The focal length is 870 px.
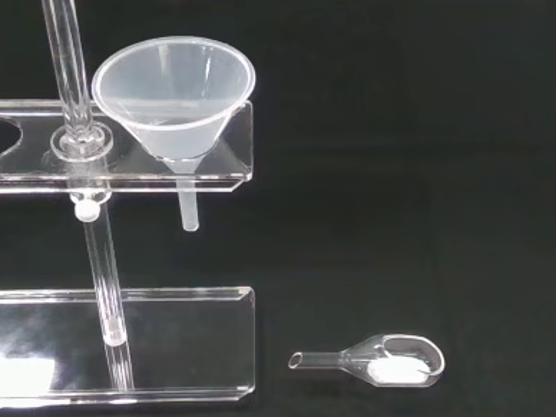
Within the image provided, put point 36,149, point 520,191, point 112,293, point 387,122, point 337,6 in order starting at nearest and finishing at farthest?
1. point 36,149
2. point 112,293
3. point 520,191
4. point 387,122
5. point 337,6

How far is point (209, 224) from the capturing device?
2.380 ft

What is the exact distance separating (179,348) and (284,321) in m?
0.079

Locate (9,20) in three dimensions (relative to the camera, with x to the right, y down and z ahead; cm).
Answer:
(-29.4, -20.6, 95.9)

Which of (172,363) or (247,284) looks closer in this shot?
(172,363)

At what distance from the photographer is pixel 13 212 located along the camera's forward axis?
0.731m

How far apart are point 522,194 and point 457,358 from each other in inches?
7.81

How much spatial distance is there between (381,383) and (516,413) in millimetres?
91

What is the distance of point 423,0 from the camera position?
101.1 cm

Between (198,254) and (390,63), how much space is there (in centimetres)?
33.6

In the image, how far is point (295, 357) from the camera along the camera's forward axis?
2.042 ft

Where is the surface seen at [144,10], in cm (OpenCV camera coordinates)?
(-15.1, -22.4, 98.3)

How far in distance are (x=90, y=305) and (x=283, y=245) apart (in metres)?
0.158

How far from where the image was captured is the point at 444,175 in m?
0.777

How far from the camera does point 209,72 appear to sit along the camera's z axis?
516 millimetres

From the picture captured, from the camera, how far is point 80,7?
3.226ft

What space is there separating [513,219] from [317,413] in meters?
0.258

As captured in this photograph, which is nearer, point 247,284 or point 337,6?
point 247,284

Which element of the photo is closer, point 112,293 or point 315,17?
point 112,293

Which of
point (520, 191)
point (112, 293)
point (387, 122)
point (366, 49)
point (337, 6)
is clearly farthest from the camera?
point (337, 6)

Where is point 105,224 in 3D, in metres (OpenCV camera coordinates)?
(-0.107, 0.010, 0.544)

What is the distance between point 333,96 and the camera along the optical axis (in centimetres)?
86.4

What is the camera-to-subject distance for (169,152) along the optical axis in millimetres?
482
